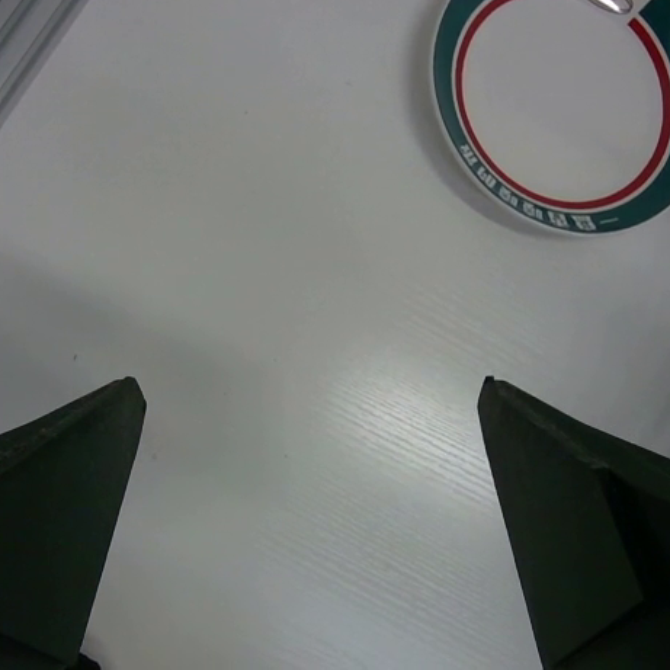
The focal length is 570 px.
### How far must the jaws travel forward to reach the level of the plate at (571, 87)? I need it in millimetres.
about 286 mm

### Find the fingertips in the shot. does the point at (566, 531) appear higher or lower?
lower

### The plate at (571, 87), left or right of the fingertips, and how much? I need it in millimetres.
right 171 mm

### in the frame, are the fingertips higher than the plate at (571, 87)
no

